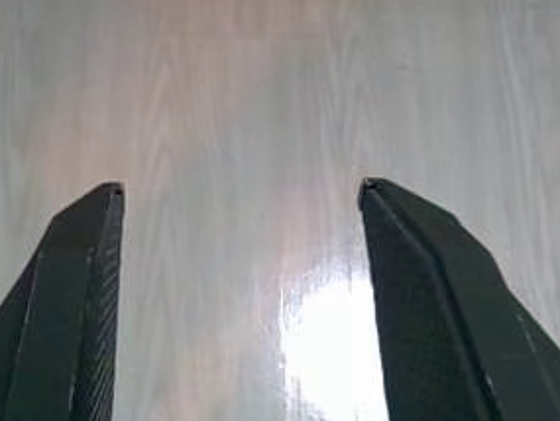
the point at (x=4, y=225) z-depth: 663 mm
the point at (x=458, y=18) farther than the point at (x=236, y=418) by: 110 mm
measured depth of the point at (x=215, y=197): 692 mm
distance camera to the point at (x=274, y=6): 727 mm
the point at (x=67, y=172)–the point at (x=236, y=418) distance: 245 mm
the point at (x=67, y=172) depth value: 680 mm
